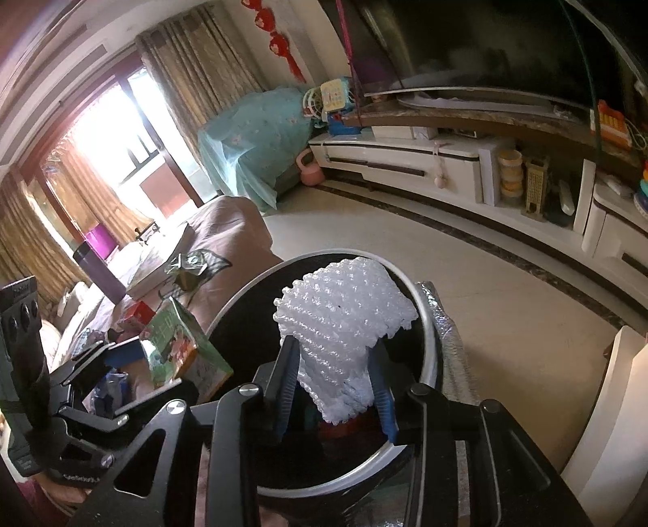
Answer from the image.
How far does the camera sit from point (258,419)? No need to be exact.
Approximately 7 centimeters.
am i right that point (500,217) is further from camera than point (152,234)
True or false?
False.
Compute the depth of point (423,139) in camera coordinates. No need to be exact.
Approximately 84 centimeters.
